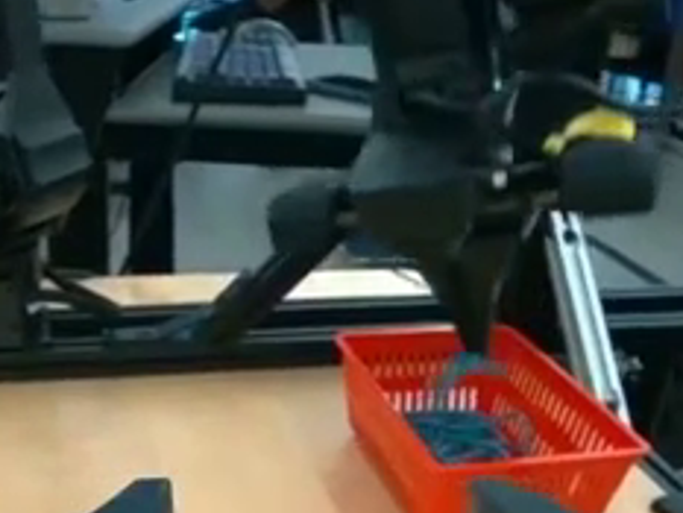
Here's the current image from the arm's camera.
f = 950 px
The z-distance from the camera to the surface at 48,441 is 0.52 meters.
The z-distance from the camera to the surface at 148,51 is 1.22 meters.
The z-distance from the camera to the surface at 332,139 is 1.09 meters.
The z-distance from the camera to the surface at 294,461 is 0.52 meters.
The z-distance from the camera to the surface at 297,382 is 0.61 meters.
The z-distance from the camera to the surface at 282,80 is 1.13 meters.
